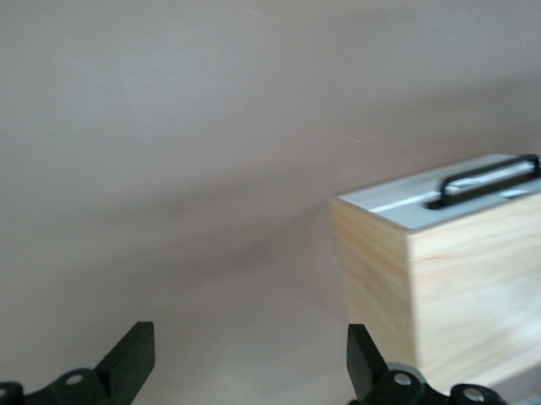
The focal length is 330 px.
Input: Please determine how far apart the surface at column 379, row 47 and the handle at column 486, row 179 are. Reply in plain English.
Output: It comes to 25.1 cm.
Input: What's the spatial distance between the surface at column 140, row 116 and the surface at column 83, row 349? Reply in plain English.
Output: The distance is about 35.5 cm.
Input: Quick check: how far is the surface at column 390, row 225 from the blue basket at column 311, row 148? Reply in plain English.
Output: I can't see the blue basket here.
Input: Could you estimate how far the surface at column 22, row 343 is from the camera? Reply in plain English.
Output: Close to 46.0 cm.
